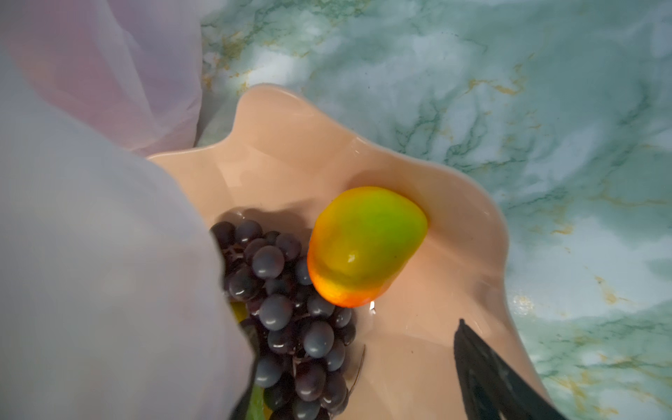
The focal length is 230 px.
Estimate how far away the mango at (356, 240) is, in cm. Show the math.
Real size: about 4.4 cm
Edges: (320, 213), (399, 273)
Size in the image = sqrt((399 - 320)^2 + (273 - 213)^2) = 99 px
Depth = focal length * real size / size in the image = 230 * 4.4 / 99 = 10.2 cm
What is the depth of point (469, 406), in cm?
8.1
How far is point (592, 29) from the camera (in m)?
0.115
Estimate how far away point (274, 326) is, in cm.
13.2
